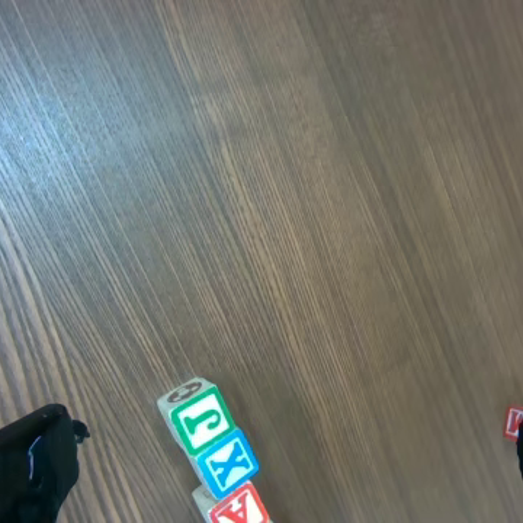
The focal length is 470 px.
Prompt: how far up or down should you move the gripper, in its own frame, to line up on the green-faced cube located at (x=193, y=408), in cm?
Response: down by 11.3 centimetres

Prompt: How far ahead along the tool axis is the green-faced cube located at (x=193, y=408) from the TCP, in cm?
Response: about 12.5 centimetres

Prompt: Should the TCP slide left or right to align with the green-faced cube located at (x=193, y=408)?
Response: left

